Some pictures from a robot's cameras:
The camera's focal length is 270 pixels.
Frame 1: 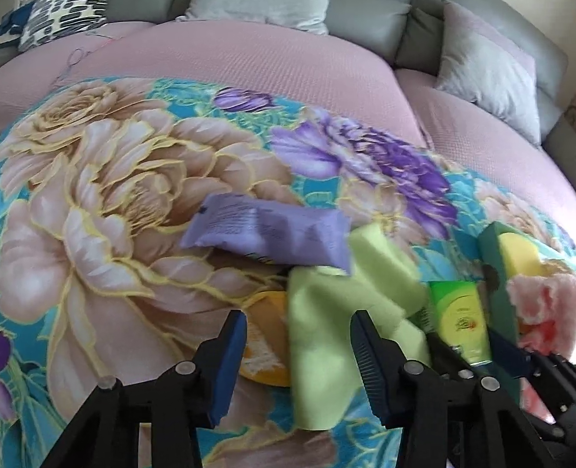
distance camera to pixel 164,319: 137 millimeters
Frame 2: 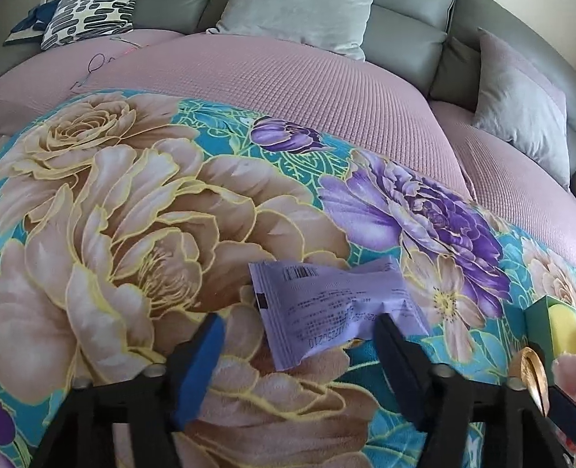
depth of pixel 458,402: 54 millimeters
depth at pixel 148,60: 373 millimeters
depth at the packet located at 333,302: 121 millimeters
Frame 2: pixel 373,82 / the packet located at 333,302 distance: 484 millimeters
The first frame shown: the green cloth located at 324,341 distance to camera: 124 millimeters
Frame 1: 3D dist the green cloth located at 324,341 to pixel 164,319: 90 millimeters
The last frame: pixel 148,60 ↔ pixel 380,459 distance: 602 millimeters
